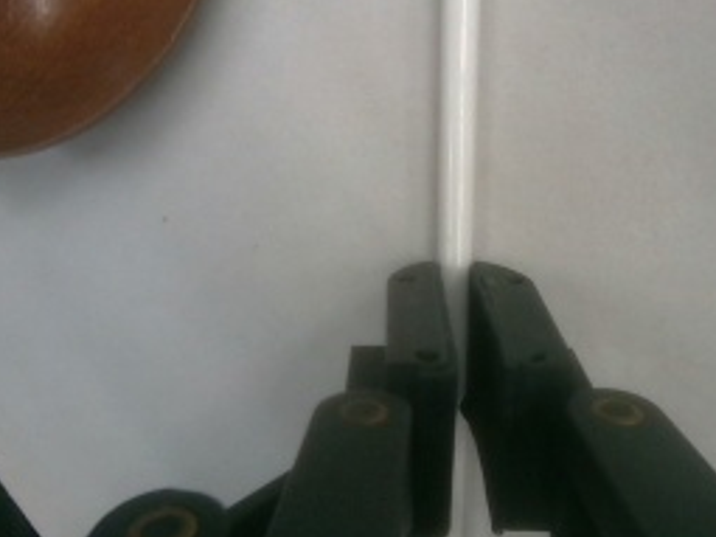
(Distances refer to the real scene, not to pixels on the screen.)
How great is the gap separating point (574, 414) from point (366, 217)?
2.22 inches

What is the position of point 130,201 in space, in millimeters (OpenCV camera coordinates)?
(-41, -12, 113)

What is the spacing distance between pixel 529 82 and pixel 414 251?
0.116 feet

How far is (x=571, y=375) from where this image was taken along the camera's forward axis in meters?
0.067

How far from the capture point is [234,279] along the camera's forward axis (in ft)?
0.368

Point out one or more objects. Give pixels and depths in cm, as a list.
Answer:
- thin white stick (459, 102): 10.5 cm

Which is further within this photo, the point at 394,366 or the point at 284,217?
the point at 284,217

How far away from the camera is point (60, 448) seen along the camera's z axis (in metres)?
0.118

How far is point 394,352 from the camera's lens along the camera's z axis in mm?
71

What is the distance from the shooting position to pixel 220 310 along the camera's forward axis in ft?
0.371

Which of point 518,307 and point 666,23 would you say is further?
point 666,23

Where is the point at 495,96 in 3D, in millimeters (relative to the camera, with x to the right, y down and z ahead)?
(24, -30, 105)

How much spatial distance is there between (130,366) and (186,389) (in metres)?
0.011

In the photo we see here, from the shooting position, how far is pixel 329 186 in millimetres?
109

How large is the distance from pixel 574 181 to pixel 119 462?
9.8 cm

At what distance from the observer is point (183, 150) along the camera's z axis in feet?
0.364

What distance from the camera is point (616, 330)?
0.349 ft
